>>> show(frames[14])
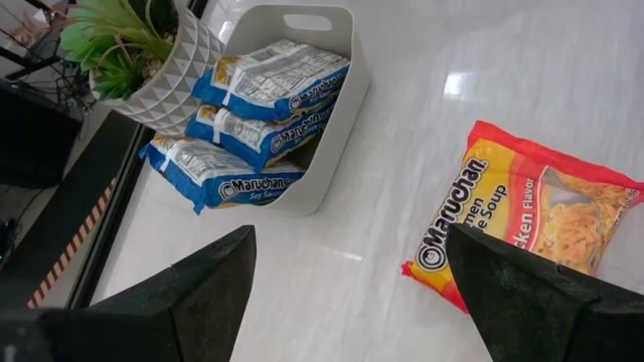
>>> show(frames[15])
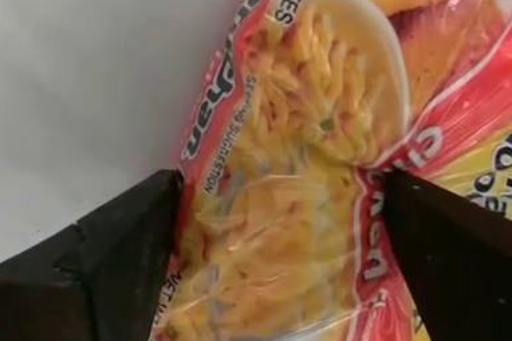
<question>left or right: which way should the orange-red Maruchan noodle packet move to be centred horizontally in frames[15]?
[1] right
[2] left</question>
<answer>2</answer>
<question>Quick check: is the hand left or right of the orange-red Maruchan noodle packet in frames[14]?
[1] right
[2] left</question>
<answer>2</answer>
